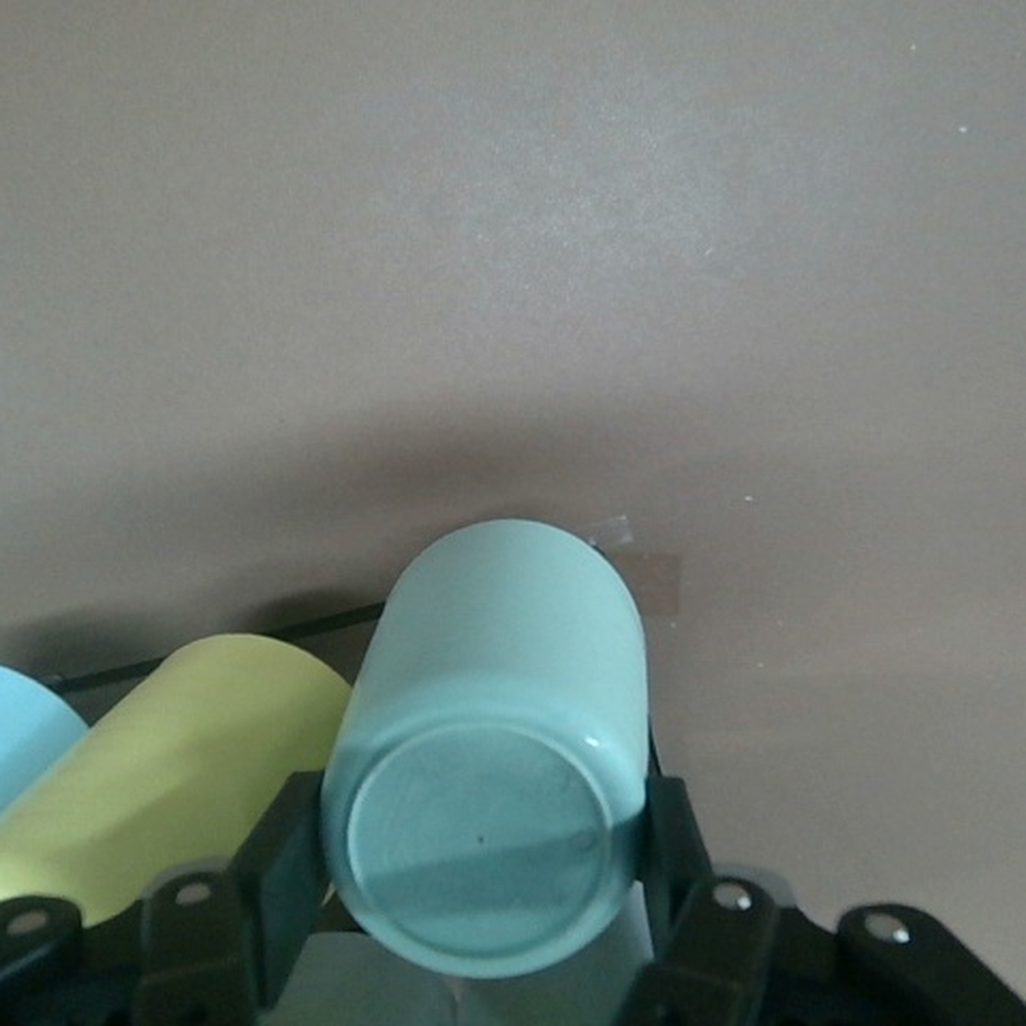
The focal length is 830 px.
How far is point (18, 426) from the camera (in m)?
0.28
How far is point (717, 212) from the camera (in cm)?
26.9
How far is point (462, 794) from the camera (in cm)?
13.7
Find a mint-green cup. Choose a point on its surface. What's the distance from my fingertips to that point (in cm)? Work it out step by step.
Where the fingertips would meet: at (491, 817), depth ≈ 16.4 cm
Mint-green cup: at (490, 749), depth ≈ 13.5 cm
Ahead = object depth − fingertip depth = 13.5 − 16.4 = -2.9 cm
Right of the fingertips ≈ 0.2 cm
Down from the fingertips ≈ -2.2 cm
Distance = √(ahead² + right² + down²) = √((-2.9)² + 0.2² + (-2.2)²) = 3.6 cm
